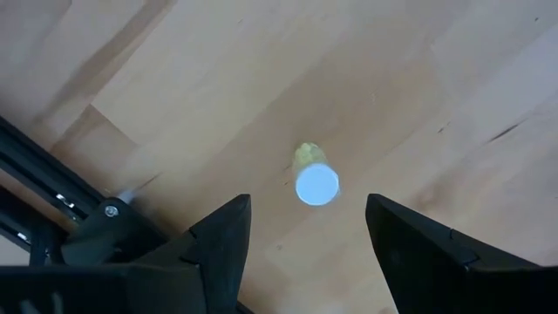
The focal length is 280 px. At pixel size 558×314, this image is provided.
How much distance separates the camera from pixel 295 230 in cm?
26.2

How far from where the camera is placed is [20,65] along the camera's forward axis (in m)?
0.209

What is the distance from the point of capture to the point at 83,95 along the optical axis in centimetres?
21.7

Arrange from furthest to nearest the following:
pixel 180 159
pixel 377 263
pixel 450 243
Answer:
pixel 377 263
pixel 180 159
pixel 450 243

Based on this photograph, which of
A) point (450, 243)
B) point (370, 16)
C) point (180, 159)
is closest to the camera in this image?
point (450, 243)

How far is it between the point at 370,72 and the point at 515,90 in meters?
0.117

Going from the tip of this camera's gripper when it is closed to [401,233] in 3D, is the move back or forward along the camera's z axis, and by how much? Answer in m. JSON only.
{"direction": "back", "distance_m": 0.032}

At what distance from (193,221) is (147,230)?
0.040 meters

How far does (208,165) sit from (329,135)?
0.339 ft

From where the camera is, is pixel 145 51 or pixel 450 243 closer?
pixel 450 243

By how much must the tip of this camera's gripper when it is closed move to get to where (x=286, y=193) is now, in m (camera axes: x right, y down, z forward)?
(-0.006, 0.011, 0.139)

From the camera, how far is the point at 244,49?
206 millimetres

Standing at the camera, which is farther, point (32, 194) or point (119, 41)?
point (32, 194)

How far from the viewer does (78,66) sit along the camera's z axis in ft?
0.688

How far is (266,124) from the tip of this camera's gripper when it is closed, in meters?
0.128

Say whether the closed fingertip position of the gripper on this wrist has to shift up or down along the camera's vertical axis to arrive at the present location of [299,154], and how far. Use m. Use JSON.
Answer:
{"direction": "up", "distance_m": 0.023}

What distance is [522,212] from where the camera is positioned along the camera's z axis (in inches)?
10.14

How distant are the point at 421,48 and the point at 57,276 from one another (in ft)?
0.777

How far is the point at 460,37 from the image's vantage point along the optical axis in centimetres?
20.4

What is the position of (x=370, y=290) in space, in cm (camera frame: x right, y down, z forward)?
(9.2, 13.4, 28.8)

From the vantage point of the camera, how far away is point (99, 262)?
230mm

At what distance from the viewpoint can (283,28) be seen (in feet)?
0.661

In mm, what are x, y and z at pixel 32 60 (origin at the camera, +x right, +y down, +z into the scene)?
(-185, -74, 208)

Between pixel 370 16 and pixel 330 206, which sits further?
pixel 330 206

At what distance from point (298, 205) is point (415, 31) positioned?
16.4cm

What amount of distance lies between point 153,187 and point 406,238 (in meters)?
0.224

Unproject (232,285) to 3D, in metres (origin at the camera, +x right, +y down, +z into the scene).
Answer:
(-0.014, 0.037, 0.083)
